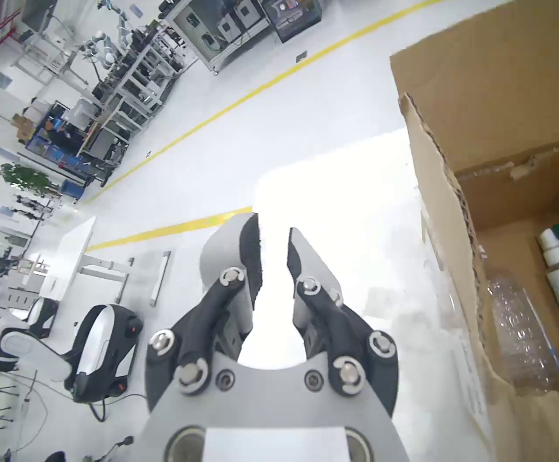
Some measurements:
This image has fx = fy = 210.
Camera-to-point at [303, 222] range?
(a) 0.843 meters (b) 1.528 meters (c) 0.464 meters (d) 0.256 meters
(c) 0.464 meters
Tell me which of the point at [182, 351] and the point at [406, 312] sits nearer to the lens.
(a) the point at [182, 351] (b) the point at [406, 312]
(a) the point at [182, 351]
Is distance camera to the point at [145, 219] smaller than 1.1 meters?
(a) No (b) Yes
(a) No
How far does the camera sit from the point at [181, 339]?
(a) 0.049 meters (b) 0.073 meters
(b) 0.073 meters
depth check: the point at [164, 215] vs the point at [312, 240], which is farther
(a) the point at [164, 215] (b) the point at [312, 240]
(a) the point at [164, 215]
